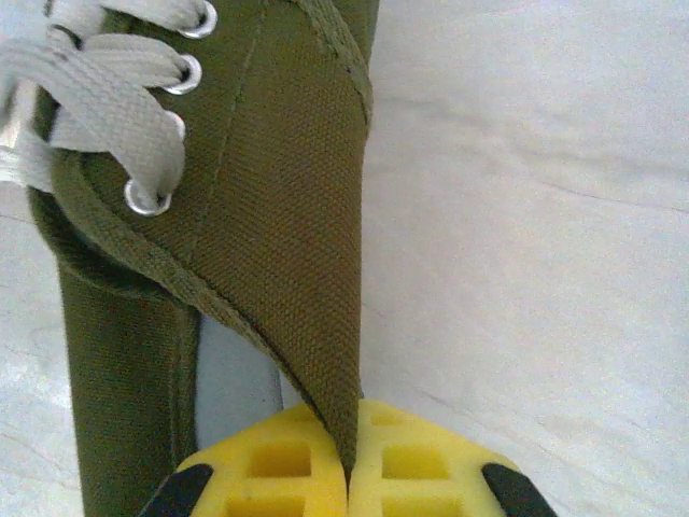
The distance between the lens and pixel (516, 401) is 170 mm.
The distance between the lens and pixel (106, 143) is 78 mm.
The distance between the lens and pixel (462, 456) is 66 mm.
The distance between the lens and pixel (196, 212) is 84 mm.
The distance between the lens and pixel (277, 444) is 71 mm.
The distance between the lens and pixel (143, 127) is 82 mm.
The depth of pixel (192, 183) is 86 mm.
